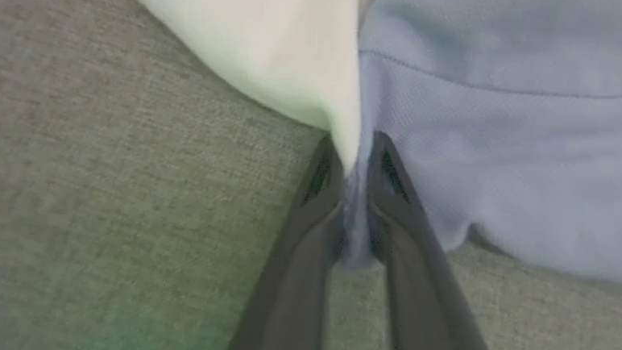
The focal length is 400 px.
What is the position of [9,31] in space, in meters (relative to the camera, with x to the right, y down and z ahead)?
(-0.071, -0.034, 0.092)

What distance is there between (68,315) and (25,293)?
10 millimetres

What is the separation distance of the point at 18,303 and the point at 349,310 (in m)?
0.071

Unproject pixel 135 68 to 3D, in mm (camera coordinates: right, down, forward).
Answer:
(-42, -26, 95)

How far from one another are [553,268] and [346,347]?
58 millimetres

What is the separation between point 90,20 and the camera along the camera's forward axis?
0.310 feet

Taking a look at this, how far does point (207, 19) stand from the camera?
95 millimetres

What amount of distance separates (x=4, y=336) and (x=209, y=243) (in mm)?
45

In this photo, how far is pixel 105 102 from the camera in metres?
0.094

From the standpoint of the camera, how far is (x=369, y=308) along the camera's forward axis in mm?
99

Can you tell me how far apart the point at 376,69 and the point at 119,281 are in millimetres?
77

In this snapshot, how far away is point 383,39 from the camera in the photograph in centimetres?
9.7

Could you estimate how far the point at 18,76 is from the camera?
91 millimetres

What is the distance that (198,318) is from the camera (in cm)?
9.4

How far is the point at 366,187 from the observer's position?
0.085 meters

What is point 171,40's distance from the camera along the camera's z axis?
0.097 metres

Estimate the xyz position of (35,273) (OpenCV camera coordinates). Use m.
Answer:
(-0.058, 0.021, 0.090)
